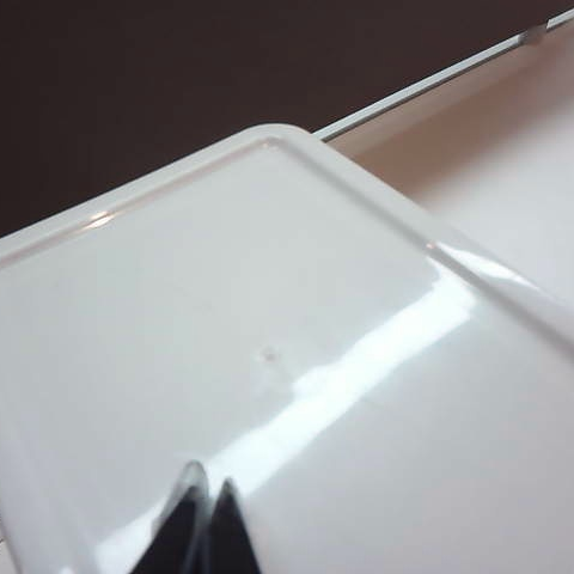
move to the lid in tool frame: right by 0.007 m; up by 0.010 m; forward by 0.049 m
